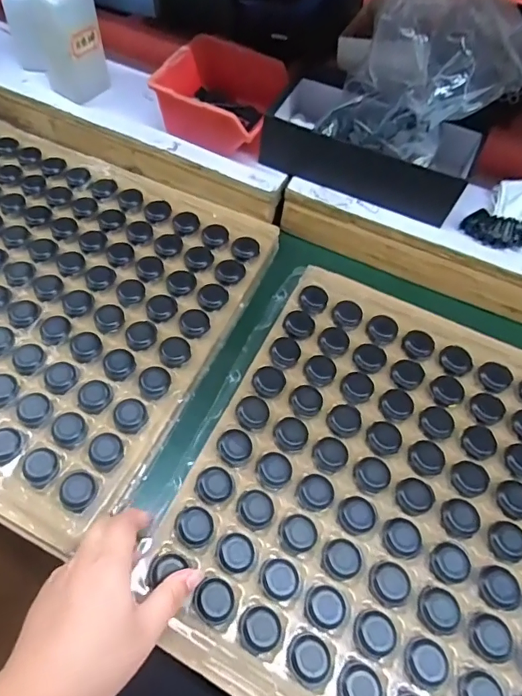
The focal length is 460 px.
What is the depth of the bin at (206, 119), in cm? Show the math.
Edge pixels: (148, 80), (262, 127)
Physical size ≈ 13.7 cm
Size in pixels = √((262 − 148)² + (127 − 80)²) = 123 px
Distance from the camera = focal length × physical size ÷ size in pixels = 460 × 13.7 ÷ 123 = 51.2 cm
